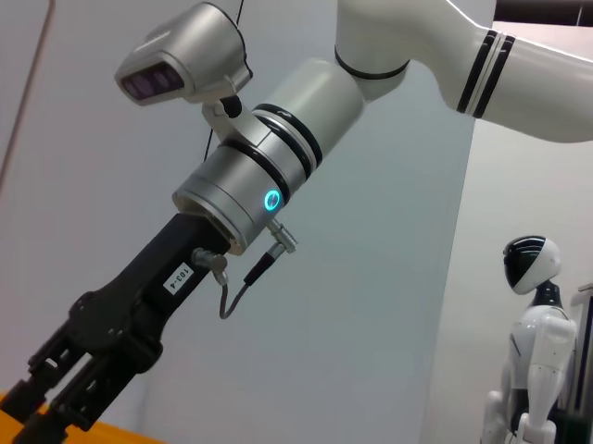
Report the point-to-point distance between the surface at column 69, row 234 and the surface at column 580, row 406. Answer in mm.
1723 mm
Report the point-to-point distance between the surface at column 405, row 236 and the surface at column 436, row 398. Answer in mm.
1878 mm
Report the point-to-point distance between the surface at column 28, row 141 and the surface at column 357, row 412. Answer in mm.
552 mm
Ranking the surface at column 357, row 412 and the surface at column 580, row 406 by distance from the camera, which comes out farther?
the surface at column 580, row 406
From where the camera is, is the surface at column 28, row 141 the more distant one compared to the surface at column 579, row 204? Answer yes or no.
no
